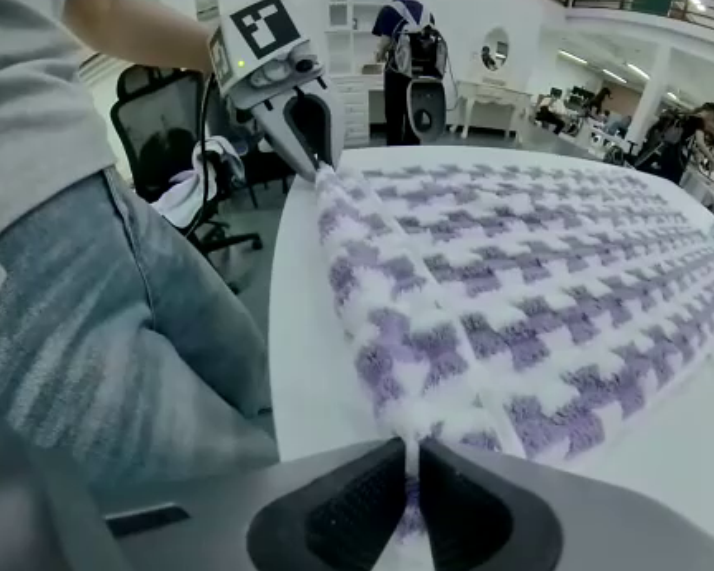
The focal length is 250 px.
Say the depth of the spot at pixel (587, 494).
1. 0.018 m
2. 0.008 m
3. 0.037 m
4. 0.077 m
3. 0.037 m
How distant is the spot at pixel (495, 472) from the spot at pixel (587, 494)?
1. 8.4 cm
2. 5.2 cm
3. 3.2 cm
3. 3.2 cm
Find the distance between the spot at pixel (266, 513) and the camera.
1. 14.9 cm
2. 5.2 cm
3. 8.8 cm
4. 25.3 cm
2. 5.2 cm
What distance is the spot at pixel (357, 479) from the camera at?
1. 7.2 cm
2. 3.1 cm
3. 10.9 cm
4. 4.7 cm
1. 7.2 cm
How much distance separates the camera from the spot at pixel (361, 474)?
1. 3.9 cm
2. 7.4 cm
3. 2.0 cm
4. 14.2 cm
2. 7.4 cm
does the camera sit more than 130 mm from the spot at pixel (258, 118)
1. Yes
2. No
1. Yes
